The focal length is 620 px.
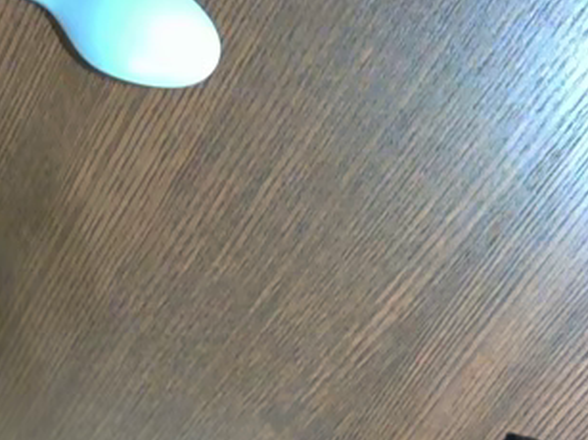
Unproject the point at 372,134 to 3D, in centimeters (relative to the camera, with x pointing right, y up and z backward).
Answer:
(2.4, 2.7, -21.0)

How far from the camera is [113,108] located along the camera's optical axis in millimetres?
200

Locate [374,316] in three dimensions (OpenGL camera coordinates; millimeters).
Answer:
(27, -34, -225)

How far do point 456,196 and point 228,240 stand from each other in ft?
0.247

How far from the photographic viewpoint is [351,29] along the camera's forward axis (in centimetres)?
20.1

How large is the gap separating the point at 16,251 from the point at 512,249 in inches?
6.68

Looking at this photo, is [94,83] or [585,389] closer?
[94,83]

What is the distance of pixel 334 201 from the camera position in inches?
8.43

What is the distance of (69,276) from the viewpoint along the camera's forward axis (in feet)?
0.698

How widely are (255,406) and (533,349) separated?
0.098 meters

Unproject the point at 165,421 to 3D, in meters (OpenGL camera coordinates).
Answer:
(-0.049, -0.077, -0.230)

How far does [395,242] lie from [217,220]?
0.197ft

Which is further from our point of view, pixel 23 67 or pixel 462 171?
pixel 462 171

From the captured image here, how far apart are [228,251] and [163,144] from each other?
43mm

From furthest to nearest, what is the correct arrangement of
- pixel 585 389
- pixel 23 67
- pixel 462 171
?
pixel 585 389 > pixel 462 171 > pixel 23 67

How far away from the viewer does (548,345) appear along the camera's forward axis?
9.15 inches

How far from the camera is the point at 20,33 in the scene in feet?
0.628

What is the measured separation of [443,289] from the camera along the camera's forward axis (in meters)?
0.225

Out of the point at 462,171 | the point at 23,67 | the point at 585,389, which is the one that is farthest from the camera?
the point at 585,389

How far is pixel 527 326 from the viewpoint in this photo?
23.0 centimetres

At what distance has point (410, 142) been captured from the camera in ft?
0.694

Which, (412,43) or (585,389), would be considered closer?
(412,43)

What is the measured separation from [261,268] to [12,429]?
11.9 centimetres
